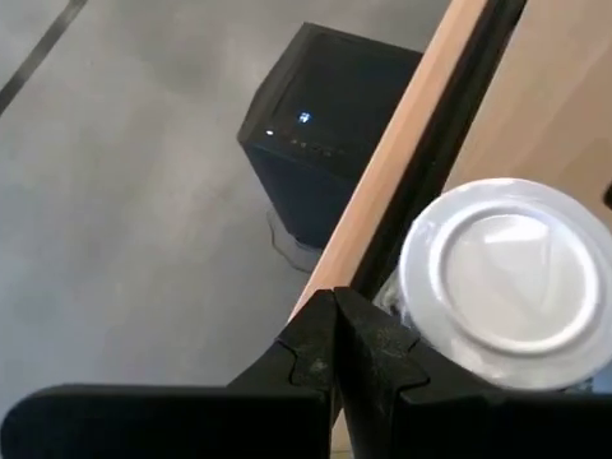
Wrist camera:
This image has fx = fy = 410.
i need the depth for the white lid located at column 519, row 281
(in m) 0.082 m
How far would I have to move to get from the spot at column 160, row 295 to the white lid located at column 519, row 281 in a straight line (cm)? 111.3 cm
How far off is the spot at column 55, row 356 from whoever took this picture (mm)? 1071 mm
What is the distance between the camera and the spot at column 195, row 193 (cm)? 118.1 cm
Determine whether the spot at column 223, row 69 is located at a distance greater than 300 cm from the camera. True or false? false
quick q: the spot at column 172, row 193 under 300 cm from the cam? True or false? true
